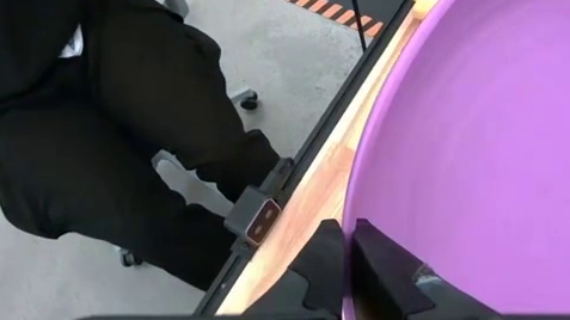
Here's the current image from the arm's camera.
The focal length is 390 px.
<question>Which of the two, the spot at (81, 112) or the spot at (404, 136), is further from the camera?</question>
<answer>The spot at (81, 112) is farther.</answer>
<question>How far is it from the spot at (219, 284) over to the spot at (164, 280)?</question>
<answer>The distance is about 865 millimetres.</answer>
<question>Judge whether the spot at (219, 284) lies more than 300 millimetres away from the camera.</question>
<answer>Yes.</answer>
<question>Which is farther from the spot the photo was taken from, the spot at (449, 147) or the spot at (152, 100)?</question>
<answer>The spot at (152, 100) is the more distant one.</answer>
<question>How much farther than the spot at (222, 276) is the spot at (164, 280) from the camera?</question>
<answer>About 778 millimetres.</answer>
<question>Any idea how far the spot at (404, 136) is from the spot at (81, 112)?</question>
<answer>I get 711 millimetres.</answer>
